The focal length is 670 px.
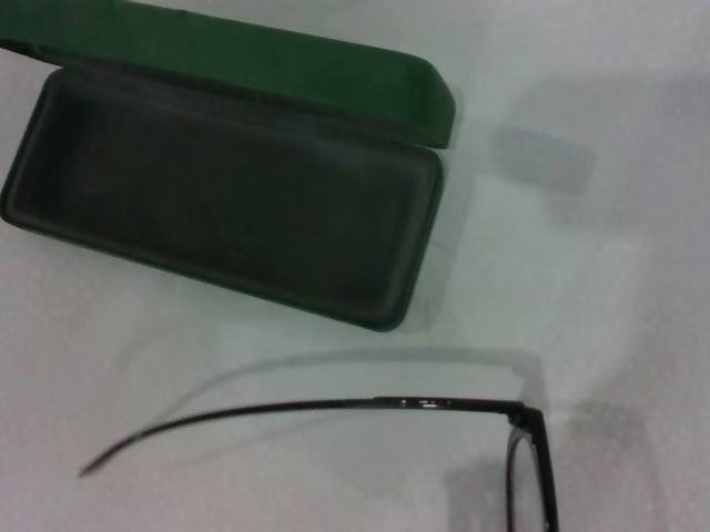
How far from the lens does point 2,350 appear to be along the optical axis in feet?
0.886

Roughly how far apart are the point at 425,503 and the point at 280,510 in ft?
0.164

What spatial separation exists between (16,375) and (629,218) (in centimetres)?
23.6

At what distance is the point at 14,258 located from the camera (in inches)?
10.89

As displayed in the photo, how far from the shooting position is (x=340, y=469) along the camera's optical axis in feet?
0.756

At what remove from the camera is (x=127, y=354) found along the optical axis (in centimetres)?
25.6

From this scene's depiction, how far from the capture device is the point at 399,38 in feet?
0.854

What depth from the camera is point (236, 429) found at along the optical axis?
0.240m

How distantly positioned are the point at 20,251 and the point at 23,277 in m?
0.011

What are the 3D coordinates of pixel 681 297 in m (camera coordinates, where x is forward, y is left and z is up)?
(0.221, -0.104, -0.010)

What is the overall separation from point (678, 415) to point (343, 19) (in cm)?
18.9

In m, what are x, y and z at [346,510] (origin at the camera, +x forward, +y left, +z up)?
(0.227, 0.005, -0.082)

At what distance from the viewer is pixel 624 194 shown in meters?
0.231

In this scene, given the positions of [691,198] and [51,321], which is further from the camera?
[51,321]

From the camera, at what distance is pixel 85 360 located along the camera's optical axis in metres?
0.260

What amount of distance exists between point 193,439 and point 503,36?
7.32 inches

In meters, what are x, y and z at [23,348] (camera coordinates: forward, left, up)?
(0.269, 0.134, -0.032)

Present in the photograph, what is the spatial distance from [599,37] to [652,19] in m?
0.019

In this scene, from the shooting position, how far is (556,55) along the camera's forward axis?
0.245m
